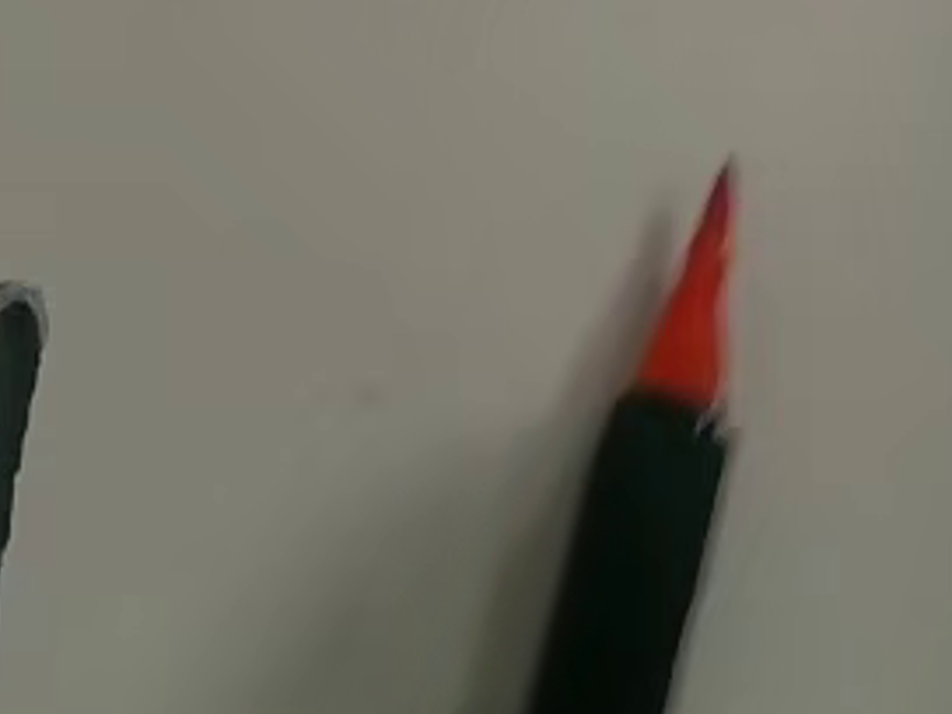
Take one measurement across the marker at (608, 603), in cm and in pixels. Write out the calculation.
Physical size ≈ 1.2 cm
Edges: (559, 592), (688, 623)
Apparent size = √((688 − 559)² + (623 − 592)²) = 133 px
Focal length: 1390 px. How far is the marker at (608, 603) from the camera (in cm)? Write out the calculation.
Distance = focal length × physical size ÷ apparent size = 1390 × 1.2 ÷ 133 = 12.5 cm
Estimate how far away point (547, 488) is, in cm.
13.9
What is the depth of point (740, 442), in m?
0.141
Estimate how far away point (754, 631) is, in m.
0.133
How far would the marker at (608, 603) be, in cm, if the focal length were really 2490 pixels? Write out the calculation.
Distance = focal length × physical size ÷ apparent size = 2490 × 1.2 ÷ 133 = 22.5 cm
